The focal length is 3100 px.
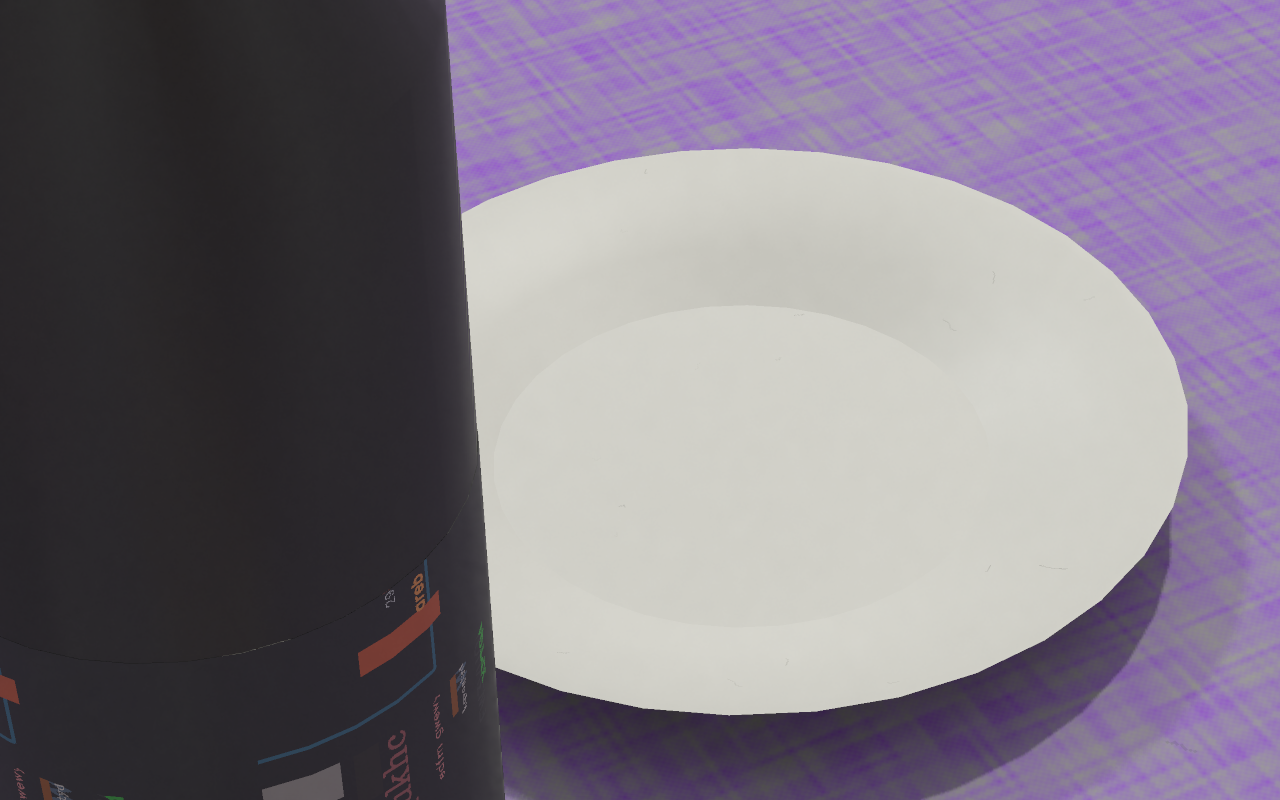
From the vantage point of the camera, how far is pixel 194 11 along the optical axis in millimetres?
382

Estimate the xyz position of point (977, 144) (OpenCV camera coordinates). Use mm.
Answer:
(87, -66, 798)

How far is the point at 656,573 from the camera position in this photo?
668mm

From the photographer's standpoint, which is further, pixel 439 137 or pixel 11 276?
pixel 439 137

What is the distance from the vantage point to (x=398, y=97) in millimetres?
401

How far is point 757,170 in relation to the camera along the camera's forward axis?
0.76m

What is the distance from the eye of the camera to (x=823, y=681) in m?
0.62

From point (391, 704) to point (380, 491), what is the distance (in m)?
0.04

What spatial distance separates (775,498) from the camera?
0.69 m

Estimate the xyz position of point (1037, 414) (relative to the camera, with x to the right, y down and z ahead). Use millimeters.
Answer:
(90, 3, 699)

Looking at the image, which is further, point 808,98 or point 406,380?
point 808,98

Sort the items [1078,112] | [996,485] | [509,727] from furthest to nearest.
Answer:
1. [1078,112]
2. [996,485]
3. [509,727]

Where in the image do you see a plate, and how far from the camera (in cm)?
[800, 429], 70.4 cm

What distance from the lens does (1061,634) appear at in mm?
656

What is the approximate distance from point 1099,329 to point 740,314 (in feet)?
0.28

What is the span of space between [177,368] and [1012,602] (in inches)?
11.08

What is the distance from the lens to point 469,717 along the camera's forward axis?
1.572ft

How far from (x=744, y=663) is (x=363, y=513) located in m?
0.21
